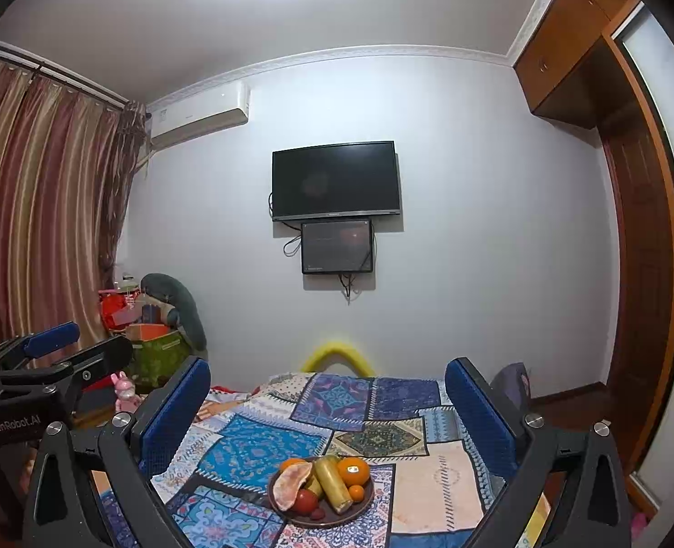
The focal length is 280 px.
The photo places the point at 213,119 at a depth of 1.61 m.
The distance between the camera and the point at 458,421 comes out to 0.62 m.
Compared with the point at 437,484, the point at 372,62 is farther from the lens by 1.14 m.
